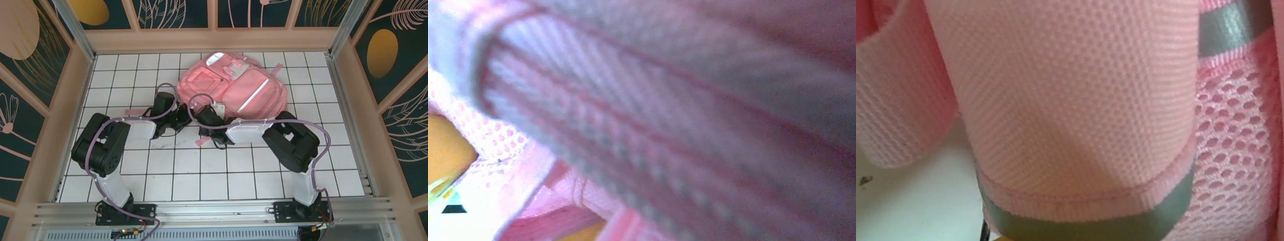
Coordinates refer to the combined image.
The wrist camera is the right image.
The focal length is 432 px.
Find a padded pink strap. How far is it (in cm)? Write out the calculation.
Location: (1073, 64)
Opposite edges: (931, 23), (1197, 23)
Apparent size = 1197 - 931 = 266 px
Real size ≈ 4.0 cm
Distance = focal length · real size / apparent size = 432 · 4.0 / 266 = 6.5 cm
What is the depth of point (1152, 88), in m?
0.065
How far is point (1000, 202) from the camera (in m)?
0.076
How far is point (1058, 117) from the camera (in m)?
0.065
